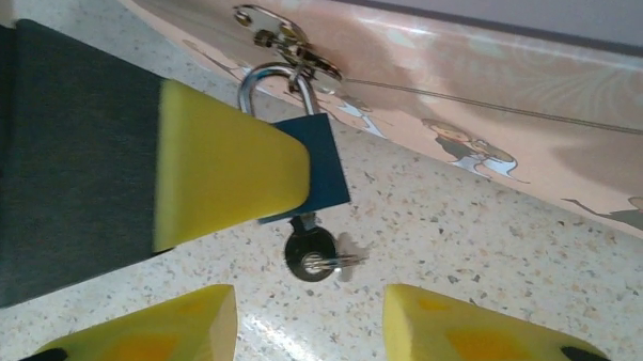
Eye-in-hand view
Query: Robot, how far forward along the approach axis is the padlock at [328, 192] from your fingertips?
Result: I'd say 23 millimeters.
